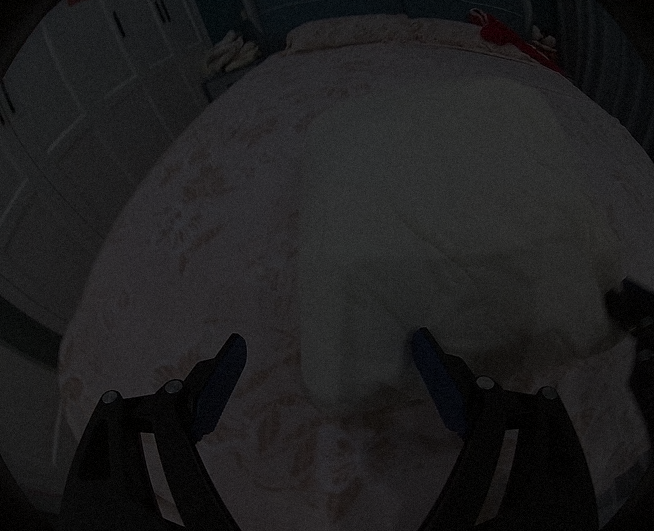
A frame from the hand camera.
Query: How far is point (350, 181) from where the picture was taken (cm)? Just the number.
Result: 14.6
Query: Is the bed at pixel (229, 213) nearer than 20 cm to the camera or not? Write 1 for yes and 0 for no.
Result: 0
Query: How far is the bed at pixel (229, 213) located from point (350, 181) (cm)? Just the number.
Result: 22.0
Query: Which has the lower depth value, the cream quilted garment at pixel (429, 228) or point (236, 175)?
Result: cream quilted garment at pixel (429, 228)
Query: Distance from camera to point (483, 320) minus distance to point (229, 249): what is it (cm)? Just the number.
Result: -17.5
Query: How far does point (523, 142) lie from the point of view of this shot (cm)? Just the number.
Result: 11.5
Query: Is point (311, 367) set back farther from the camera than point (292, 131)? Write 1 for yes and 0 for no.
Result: 0
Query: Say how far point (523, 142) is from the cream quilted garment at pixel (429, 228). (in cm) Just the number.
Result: 10.4
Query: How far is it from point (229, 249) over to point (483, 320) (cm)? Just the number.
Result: 26.0
